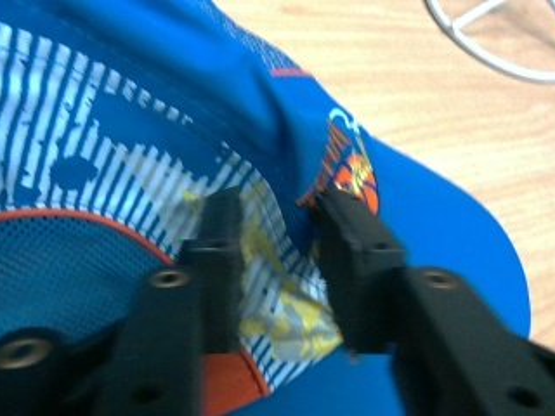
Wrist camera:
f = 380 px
Pixel (368, 250) lies at roughly 7.7 cm from the camera.
Pixel (130, 257) lies at roughly 11.6 cm from the camera.
Pixel (0, 118) lies at roughly 9.2 cm from the camera.
